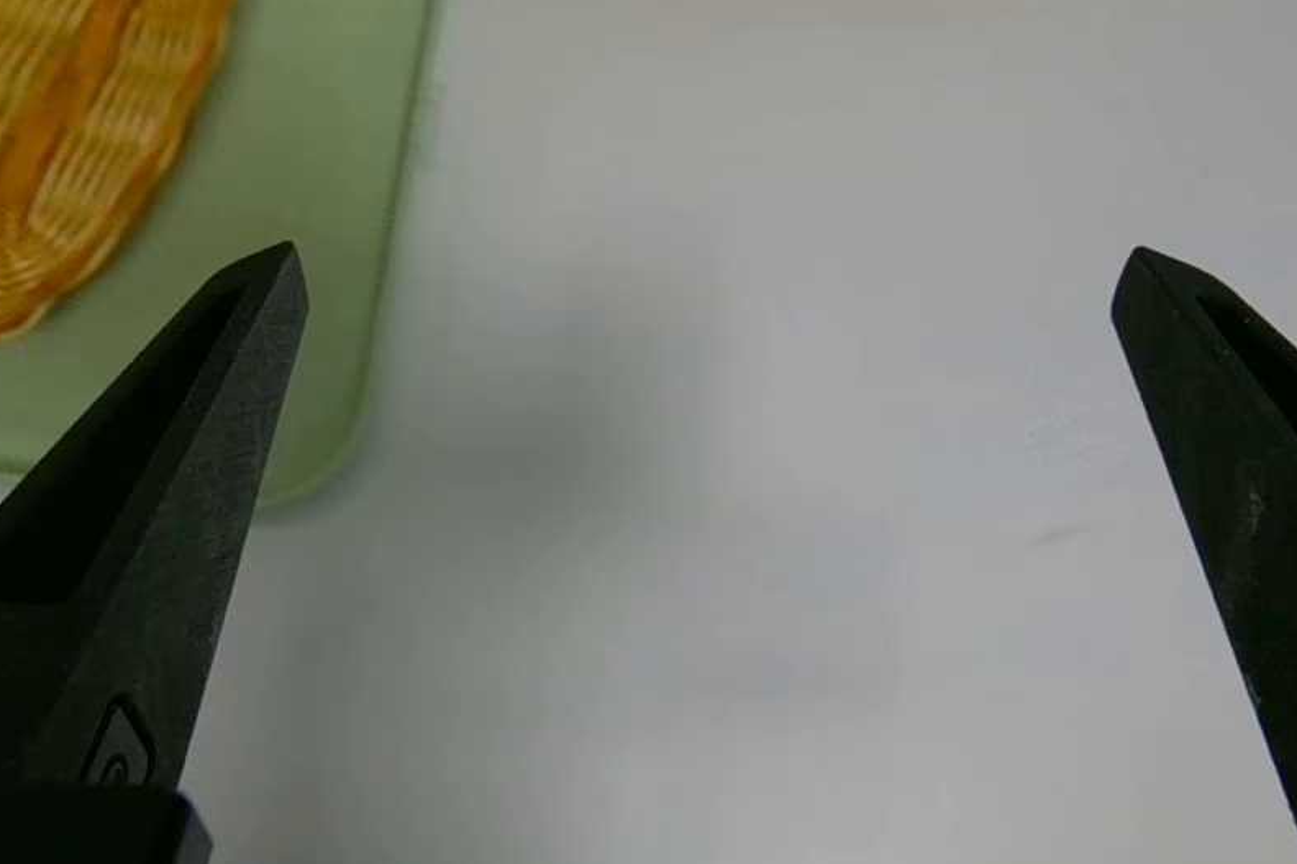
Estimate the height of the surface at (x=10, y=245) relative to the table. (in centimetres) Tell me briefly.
Measured up from the table, the surface at (x=10, y=245) is at 2.0 centimeters.
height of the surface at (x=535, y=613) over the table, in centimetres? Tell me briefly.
Relative to the table, the height of the surface at (x=535, y=613) is 0.0 centimeters.
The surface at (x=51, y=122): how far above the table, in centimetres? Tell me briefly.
Relative to the table, the height of the surface at (x=51, y=122) is 1.8 centimeters.
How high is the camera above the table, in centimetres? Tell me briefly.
The lens's height over the table is 30.6 centimeters.
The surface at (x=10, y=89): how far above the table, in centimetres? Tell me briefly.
Relative to the table, the height of the surface at (x=10, y=89) is 1.8 centimeters.
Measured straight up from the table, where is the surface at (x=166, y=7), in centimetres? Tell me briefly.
Measured up from the table, the surface at (x=166, y=7) is at 1.7 centimeters.
